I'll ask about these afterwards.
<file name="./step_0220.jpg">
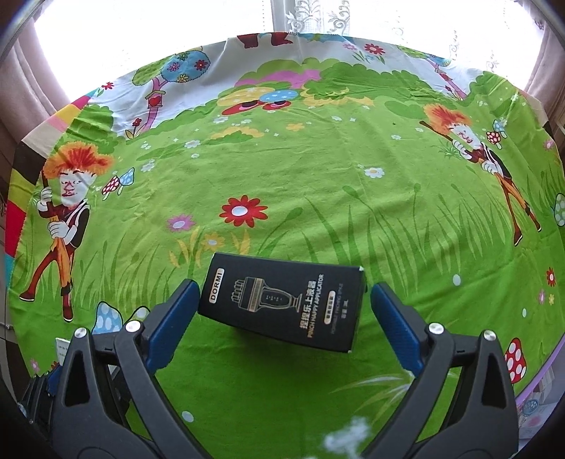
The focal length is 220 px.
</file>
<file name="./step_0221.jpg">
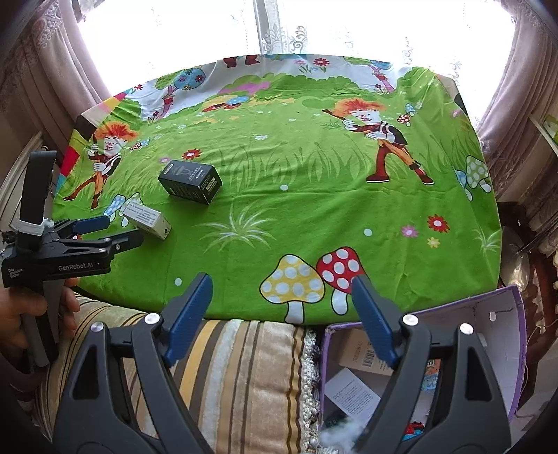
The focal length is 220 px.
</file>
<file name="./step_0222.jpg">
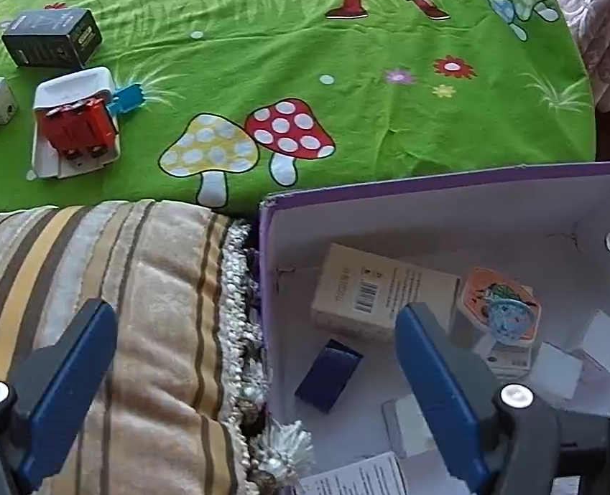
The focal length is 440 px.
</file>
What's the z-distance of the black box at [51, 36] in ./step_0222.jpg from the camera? 11.2 inches.
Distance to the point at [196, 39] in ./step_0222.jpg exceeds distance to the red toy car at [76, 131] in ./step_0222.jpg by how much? 3.2 inches.
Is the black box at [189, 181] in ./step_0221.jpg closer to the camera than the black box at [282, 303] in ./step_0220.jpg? No.
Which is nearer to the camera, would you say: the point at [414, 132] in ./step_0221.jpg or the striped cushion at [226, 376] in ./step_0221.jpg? The striped cushion at [226, 376] in ./step_0221.jpg.
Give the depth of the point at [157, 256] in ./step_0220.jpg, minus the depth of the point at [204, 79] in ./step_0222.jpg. -5.9 inches.
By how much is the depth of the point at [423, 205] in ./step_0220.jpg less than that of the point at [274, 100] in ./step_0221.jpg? 10.1 inches.
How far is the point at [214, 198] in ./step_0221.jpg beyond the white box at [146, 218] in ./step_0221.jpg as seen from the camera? 1.9 inches.
